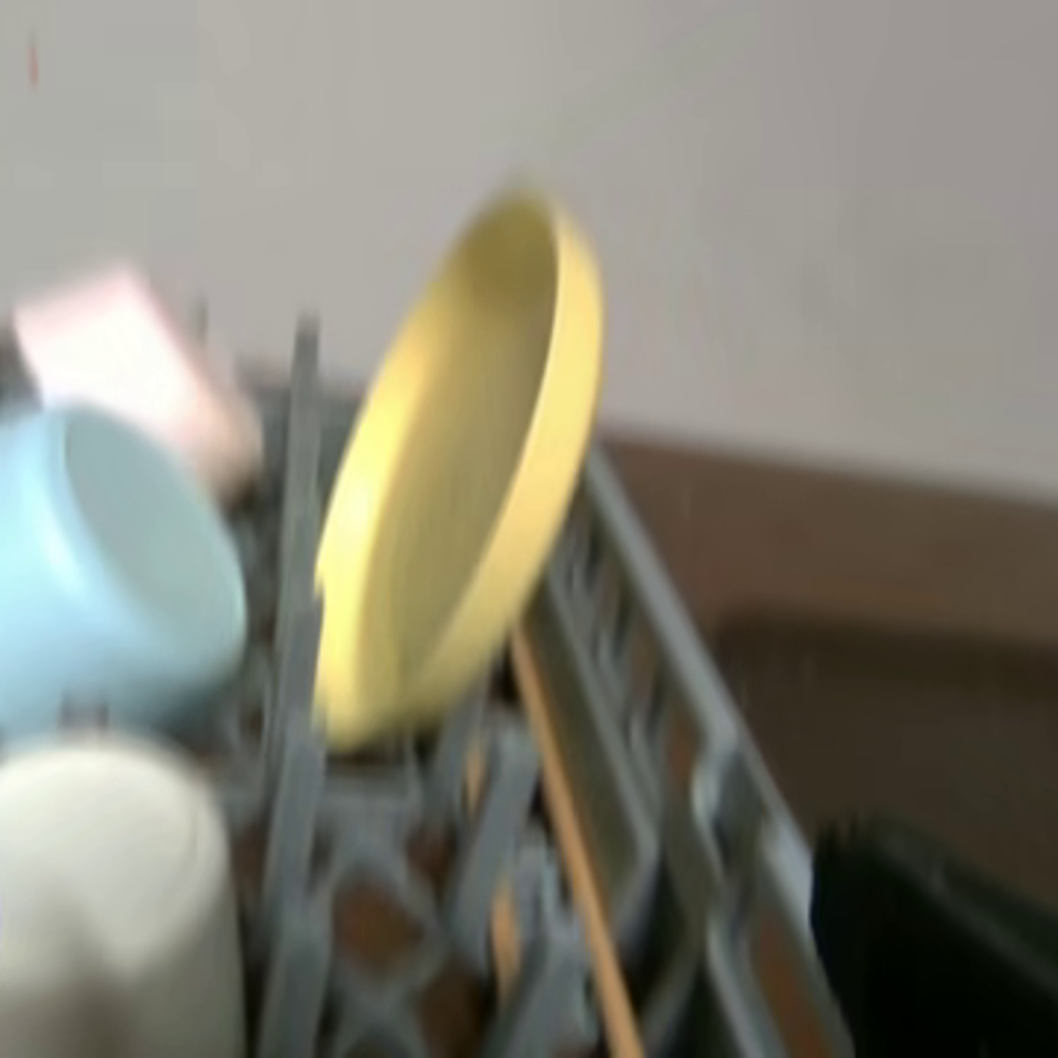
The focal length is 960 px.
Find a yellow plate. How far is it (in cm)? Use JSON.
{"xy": [465, 445], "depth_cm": 32.9}
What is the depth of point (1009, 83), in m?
0.54
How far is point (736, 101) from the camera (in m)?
0.54
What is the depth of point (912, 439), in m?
0.65
